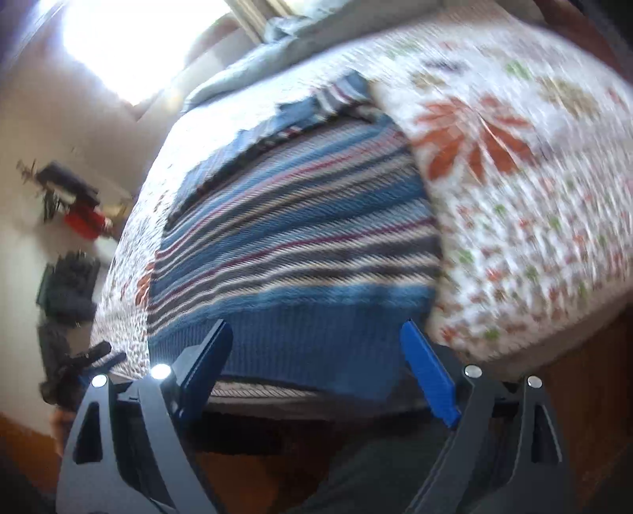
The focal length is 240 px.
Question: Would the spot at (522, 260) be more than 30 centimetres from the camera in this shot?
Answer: No.

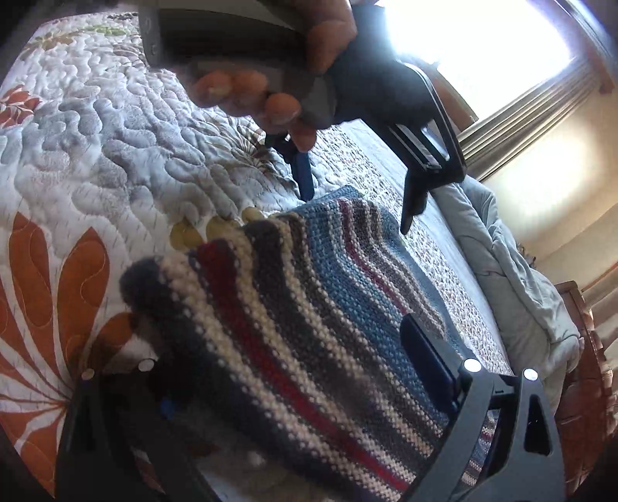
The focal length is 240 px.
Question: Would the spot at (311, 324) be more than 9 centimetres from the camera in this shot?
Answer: Yes.

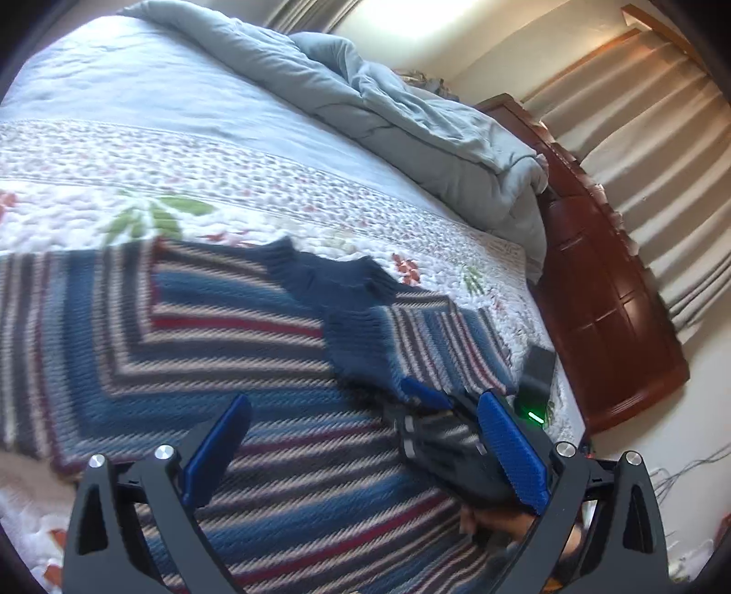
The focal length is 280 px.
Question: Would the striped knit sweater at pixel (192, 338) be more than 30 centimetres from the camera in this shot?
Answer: No.

